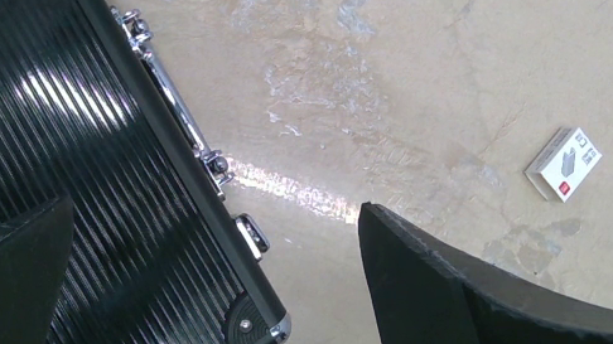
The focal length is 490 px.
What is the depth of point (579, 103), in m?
0.396
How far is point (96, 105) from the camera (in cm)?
25.7
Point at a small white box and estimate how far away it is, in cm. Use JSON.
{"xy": [569, 158], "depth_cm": 36.9}
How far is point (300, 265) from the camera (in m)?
0.332
